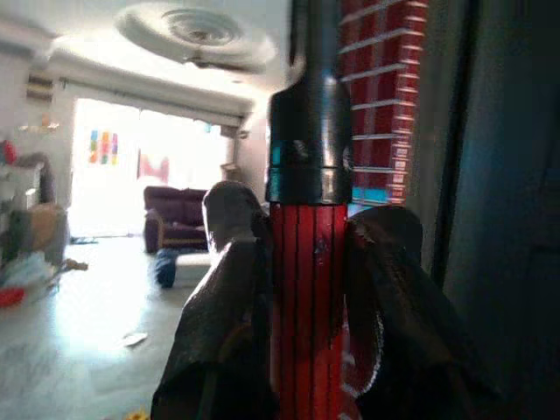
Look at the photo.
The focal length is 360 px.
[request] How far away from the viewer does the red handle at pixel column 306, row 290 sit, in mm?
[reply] The camera is 90 mm from the red handle at pixel column 306, row 290.
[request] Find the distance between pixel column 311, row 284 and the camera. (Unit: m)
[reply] 0.090 m.
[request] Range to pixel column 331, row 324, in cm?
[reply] It's roughly 9.2 cm from the lens.
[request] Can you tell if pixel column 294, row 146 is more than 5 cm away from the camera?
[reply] yep
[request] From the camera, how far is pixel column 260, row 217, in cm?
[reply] Pixel column 260, row 217 sits about 10.2 cm away.
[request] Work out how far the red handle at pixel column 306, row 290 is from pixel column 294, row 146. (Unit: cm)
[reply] roughly 3.6 cm
